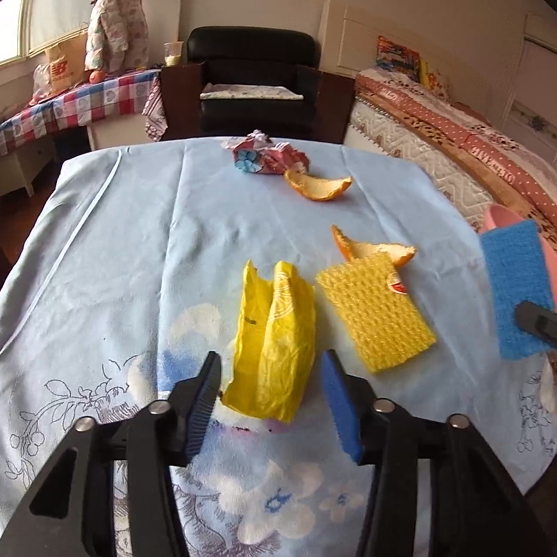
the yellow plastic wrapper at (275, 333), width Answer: Maybe 4.1 cm.
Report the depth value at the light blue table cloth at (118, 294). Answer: Estimated at 16.2 cm.
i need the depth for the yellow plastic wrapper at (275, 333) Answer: I'd estimate 12.9 cm.
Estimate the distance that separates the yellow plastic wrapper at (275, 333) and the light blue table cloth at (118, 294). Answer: The distance is about 11.5 cm.
